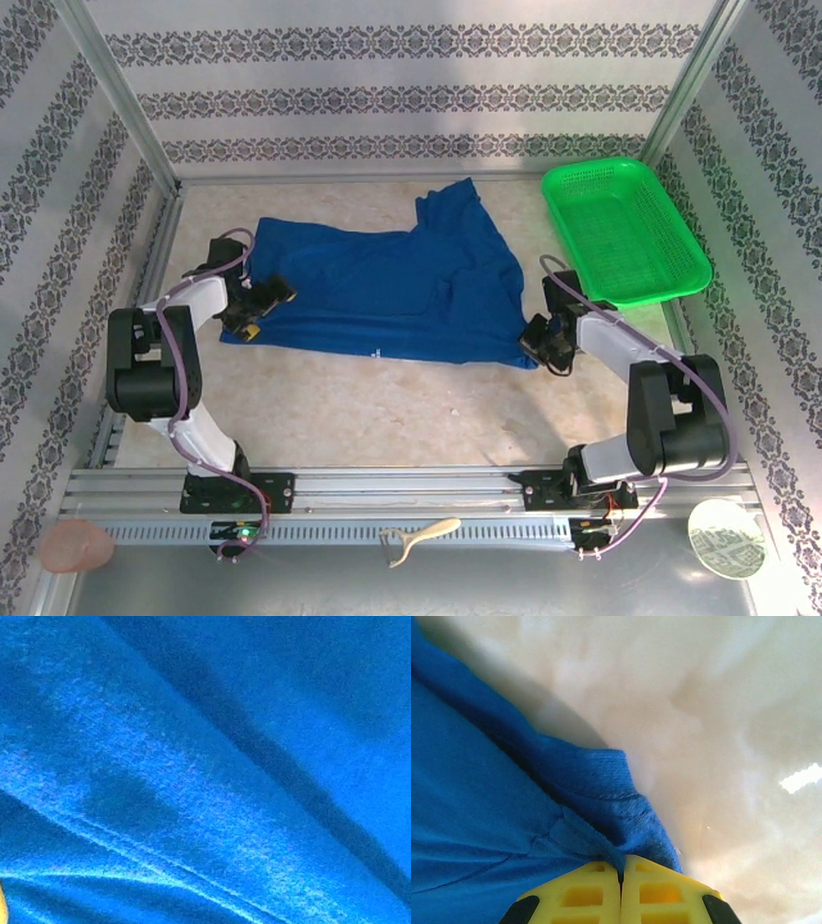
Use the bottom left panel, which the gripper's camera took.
To point right at the t-shirt seen at x=195, y=732, the image-frame shift for the gripper is up.
Looking down the gripper's axis, the fingertips are behind the t-shirt seen at x=195, y=732 by 0.012 m.
The TCP must translate sideways to align with the t-shirt seen at x=195, y=732, by 0.004 m left.
